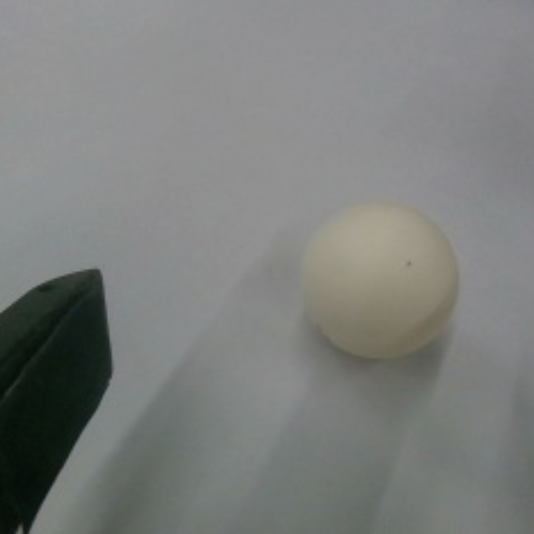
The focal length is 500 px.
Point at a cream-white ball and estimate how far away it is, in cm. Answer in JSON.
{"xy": [379, 281], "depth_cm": 11.0}
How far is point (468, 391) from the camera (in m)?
0.132
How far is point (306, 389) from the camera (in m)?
0.128
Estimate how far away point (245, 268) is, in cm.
15.2
